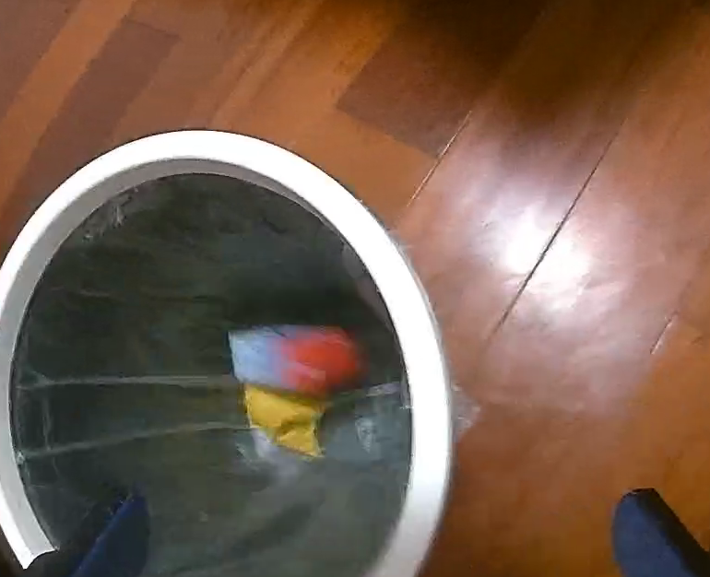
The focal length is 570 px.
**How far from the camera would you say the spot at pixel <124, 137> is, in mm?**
Around 592 mm.

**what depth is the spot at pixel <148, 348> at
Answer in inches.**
Looks like 13.8 in.

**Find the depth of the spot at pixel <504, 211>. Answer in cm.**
That's 46.3 cm.

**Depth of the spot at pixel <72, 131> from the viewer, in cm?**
Maybe 62.2 cm.

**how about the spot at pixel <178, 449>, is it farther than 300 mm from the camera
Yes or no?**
yes

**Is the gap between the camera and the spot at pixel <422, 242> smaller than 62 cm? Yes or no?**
yes

